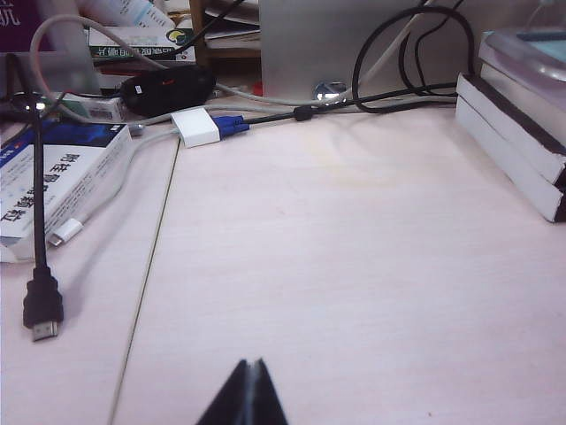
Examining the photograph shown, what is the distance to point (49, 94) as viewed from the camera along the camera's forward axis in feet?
1.421

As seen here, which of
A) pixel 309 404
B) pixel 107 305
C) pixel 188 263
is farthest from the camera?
pixel 188 263

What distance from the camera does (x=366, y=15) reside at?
47.4cm

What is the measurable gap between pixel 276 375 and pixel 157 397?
64 millimetres

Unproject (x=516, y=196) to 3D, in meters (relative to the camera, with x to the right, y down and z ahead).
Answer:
(0.202, -0.016, 0.363)

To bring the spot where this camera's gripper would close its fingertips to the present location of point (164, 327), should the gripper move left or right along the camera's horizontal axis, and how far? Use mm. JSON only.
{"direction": "left", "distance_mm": 69}

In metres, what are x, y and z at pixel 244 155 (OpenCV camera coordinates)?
(-0.048, -0.061, 0.421)

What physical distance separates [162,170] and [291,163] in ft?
0.420

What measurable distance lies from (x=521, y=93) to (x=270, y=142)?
25.3 centimetres

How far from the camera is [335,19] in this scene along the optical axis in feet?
1.551

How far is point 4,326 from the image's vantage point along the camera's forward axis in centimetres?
25.0

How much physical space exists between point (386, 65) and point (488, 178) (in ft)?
0.664

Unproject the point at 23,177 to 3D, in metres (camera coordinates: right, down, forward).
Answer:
(-0.226, -0.031, 0.342)

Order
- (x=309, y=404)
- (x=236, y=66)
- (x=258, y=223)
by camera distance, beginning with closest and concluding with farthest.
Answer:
(x=309, y=404)
(x=258, y=223)
(x=236, y=66)

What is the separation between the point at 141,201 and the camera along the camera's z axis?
355 millimetres

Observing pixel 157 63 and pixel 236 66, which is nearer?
pixel 157 63

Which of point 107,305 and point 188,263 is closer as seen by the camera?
point 107,305

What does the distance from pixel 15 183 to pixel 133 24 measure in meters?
0.303

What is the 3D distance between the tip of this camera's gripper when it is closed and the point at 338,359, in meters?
0.150

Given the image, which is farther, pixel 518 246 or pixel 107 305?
pixel 518 246

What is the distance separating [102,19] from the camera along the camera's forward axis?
52.1 cm

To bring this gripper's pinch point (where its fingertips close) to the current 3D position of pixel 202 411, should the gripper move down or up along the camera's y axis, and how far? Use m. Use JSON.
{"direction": "down", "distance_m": 0.065}

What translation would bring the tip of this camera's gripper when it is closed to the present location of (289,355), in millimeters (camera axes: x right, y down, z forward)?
(9, 45, 140)

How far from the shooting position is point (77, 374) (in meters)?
0.225

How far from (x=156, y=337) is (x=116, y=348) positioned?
0.023 m

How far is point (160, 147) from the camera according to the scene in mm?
432

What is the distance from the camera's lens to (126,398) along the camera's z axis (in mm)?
214
